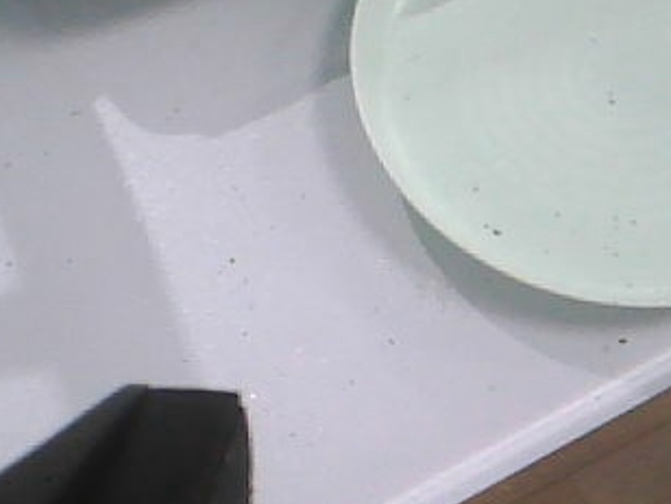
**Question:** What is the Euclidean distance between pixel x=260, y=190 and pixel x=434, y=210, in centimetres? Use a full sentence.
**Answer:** The estimated distance from pixel x=434, y=210 to pixel x=260, y=190 is 6.0 cm.

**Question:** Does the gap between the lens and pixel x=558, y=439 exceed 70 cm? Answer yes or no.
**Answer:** no

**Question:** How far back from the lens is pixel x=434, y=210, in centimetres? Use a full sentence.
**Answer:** The distance between the lens and pixel x=434, y=210 is 34.1 cm.

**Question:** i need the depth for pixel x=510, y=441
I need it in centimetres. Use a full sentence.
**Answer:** The distance between the lens and pixel x=510, y=441 is 31.9 cm.

